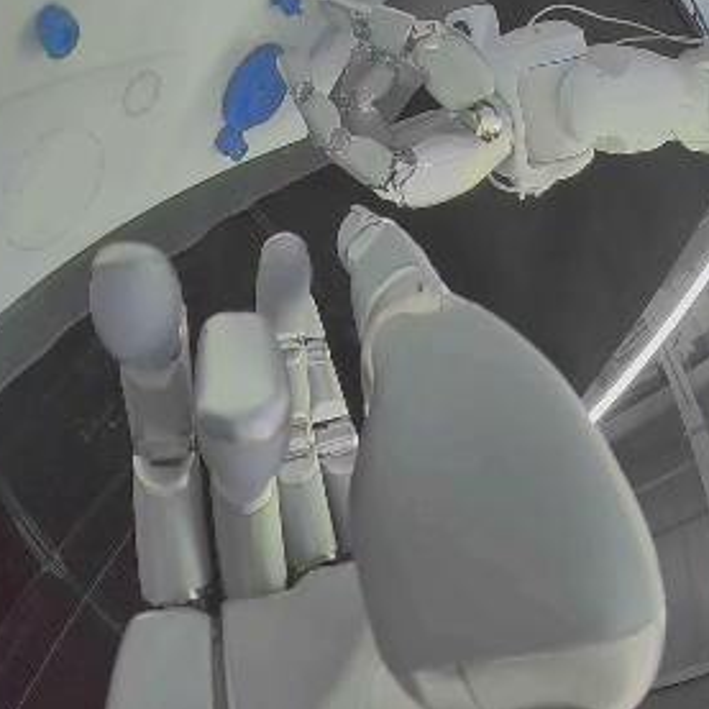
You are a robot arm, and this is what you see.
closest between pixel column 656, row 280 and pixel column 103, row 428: Pixel column 103, row 428
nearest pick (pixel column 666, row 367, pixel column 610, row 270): Pixel column 610, row 270
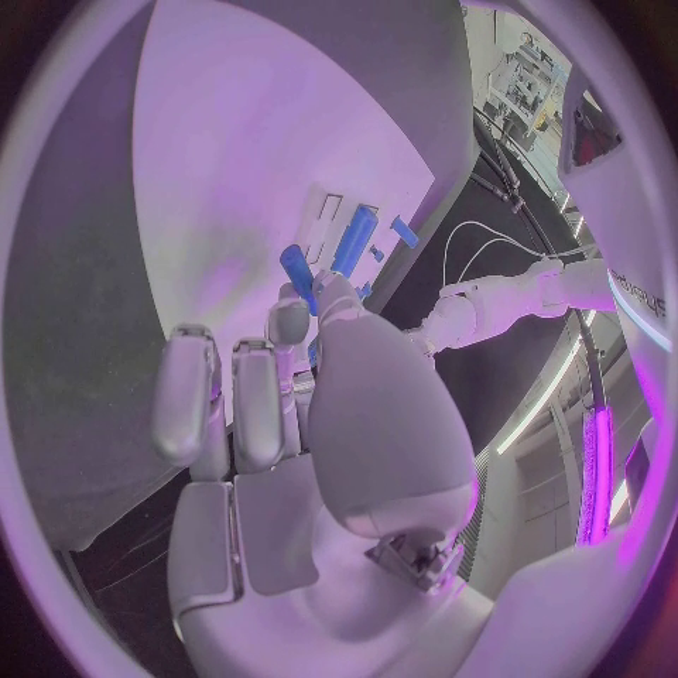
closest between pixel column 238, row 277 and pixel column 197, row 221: Pixel column 197, row 221
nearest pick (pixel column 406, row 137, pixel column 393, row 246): Pixel column 406, row 137
